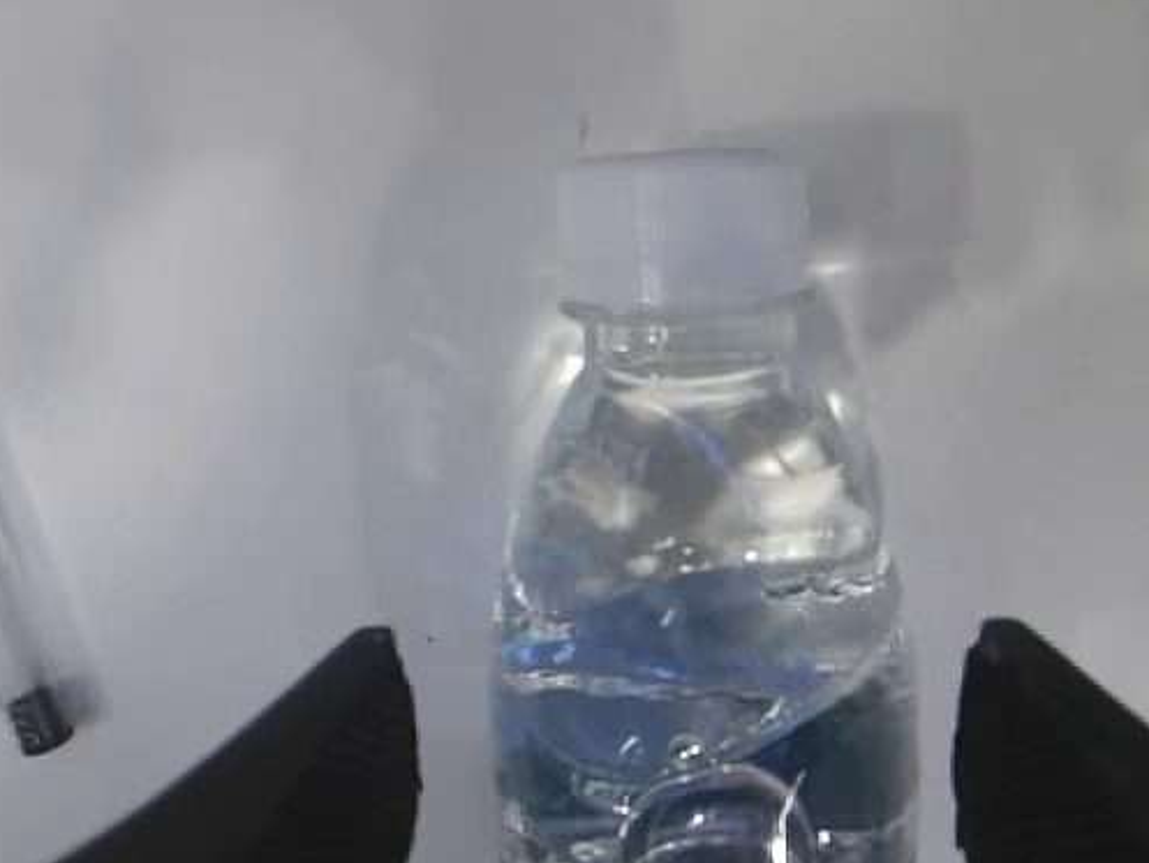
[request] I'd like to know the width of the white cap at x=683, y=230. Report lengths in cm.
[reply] 2.3 centimetres
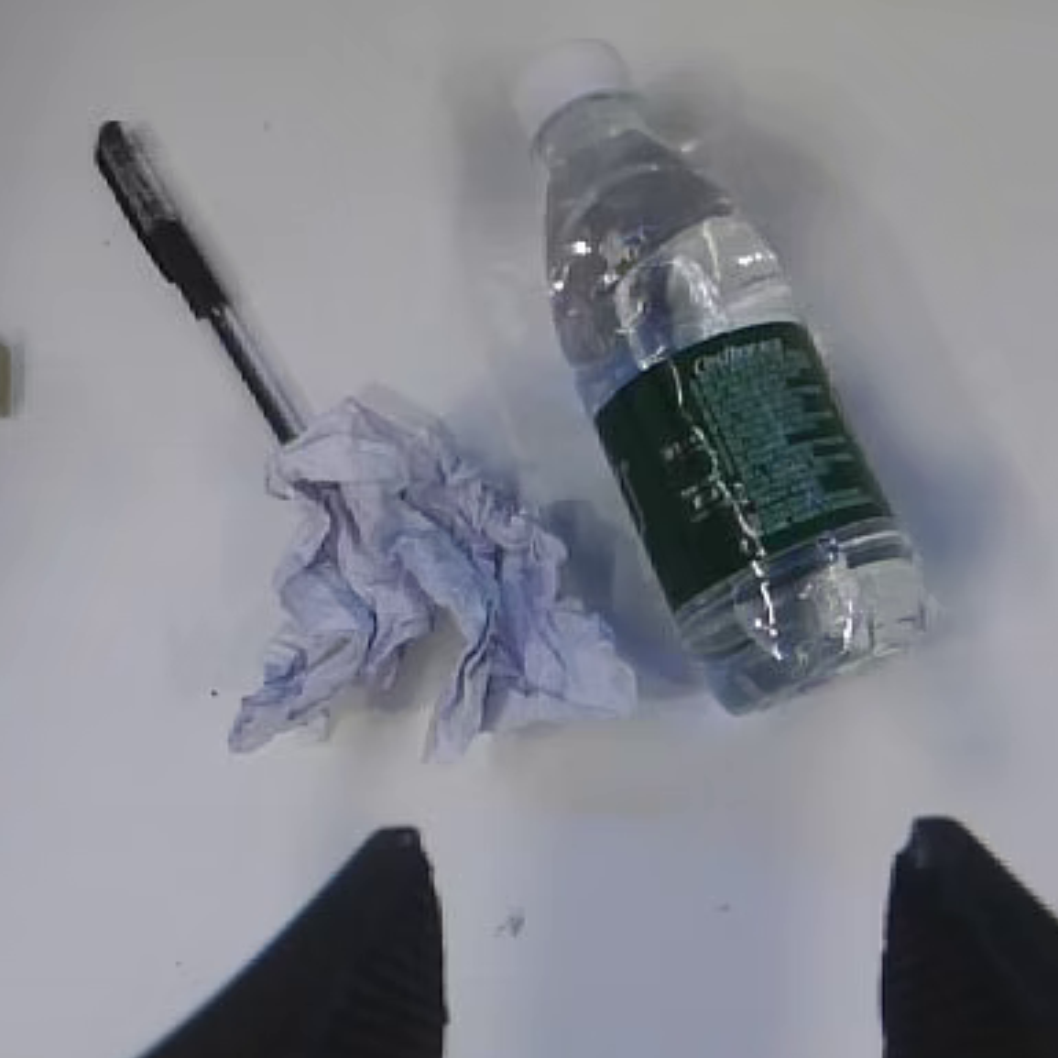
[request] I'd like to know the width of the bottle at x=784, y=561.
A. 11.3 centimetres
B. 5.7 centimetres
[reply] B.
